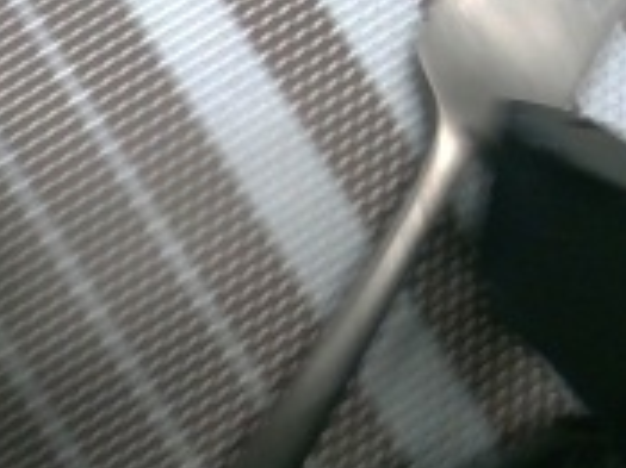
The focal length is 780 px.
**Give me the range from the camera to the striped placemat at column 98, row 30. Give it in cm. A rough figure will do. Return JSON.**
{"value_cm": 10}

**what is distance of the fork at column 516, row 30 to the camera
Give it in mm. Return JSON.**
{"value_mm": 114}

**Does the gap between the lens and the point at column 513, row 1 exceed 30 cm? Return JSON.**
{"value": false}

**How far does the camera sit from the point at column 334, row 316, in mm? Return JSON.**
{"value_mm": 107}

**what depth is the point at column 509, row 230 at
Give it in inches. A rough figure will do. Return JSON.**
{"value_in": 4}

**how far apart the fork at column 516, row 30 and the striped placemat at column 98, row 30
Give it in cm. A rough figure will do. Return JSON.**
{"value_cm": 6}

